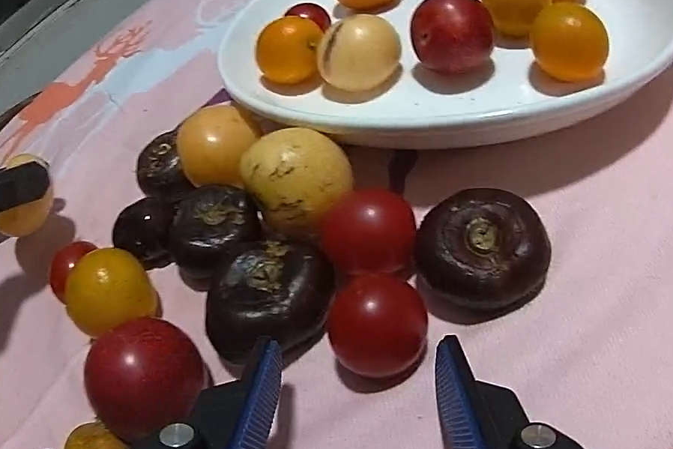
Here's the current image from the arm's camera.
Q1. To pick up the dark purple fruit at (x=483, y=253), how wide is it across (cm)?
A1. 4.1 cm

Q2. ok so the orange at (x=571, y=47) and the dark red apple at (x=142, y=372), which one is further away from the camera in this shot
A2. the orange

